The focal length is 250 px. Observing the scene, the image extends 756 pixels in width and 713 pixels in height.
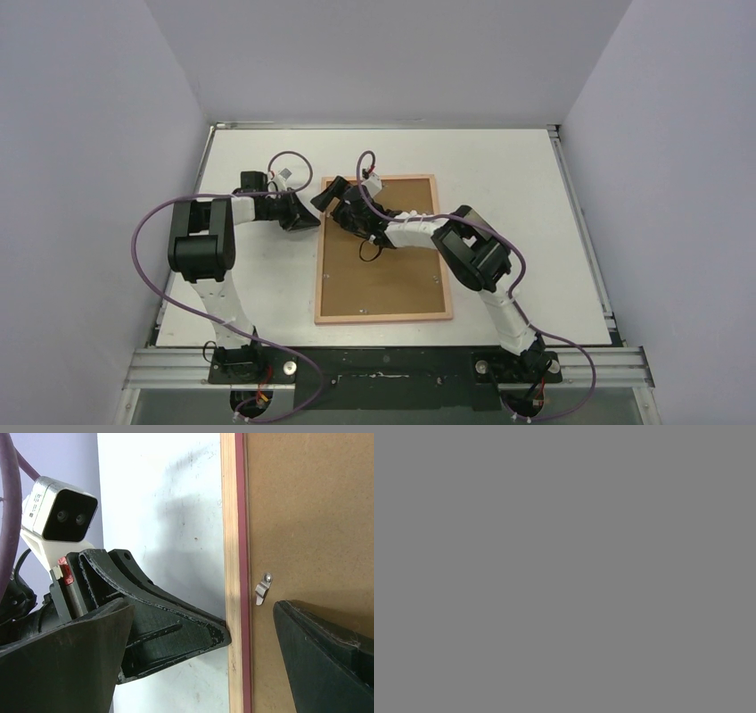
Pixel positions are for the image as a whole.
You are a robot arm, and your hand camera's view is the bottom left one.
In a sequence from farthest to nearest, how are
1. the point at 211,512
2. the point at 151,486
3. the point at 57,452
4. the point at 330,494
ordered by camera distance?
the point at 57,452 > the point at 151,486 > the point at 211,512 > the point at 330,494

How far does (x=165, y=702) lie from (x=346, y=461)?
0.312m

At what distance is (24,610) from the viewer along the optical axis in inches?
8.90

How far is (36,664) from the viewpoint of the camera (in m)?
0.070

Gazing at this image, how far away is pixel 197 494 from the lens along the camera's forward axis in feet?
0.749

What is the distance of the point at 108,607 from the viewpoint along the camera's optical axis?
0.419 feet

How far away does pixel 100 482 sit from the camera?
1.746 ft

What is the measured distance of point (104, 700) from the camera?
11.4cm

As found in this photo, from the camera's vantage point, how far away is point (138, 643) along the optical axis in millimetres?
186

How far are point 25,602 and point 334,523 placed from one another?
24.1cm

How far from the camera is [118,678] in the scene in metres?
0.179

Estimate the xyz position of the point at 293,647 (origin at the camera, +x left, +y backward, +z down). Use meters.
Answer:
(-0.050, -0.116, 0.035)

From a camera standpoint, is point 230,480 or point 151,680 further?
point 151,680

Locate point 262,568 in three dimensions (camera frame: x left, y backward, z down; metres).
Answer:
(-0.050, -0.165, -0.003)

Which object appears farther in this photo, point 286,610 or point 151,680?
point 151,680

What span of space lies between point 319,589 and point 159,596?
11.0 cm

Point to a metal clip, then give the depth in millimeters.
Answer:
(261, 588), 165 millimeters

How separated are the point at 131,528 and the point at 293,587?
278 millimetres
